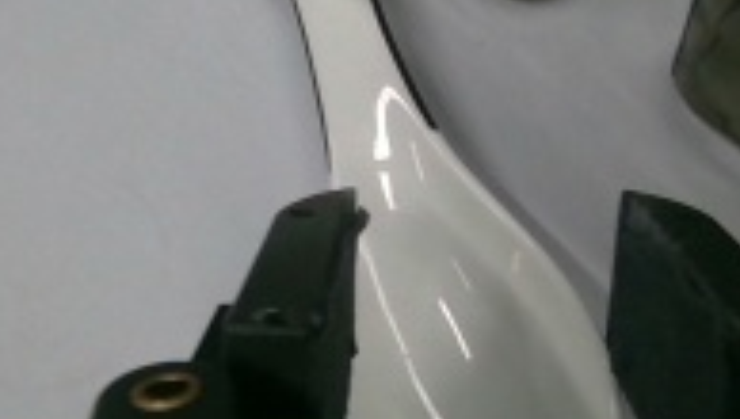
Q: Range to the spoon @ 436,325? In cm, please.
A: Around 9.7 cm
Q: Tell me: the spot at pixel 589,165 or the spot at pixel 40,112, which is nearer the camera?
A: The spot at pixel 589,165
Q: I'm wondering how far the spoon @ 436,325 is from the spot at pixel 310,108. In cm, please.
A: Around 6.4 cm
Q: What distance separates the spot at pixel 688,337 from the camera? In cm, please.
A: Around 7.4 cm
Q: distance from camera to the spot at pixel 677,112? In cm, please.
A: Around 13.6 cm
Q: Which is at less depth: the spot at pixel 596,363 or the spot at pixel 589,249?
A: The spot at pixel 596,363
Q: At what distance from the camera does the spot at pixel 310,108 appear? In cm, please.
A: Around 14.9 cm
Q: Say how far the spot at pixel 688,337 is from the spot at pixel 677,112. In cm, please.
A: Around 7.2 cm
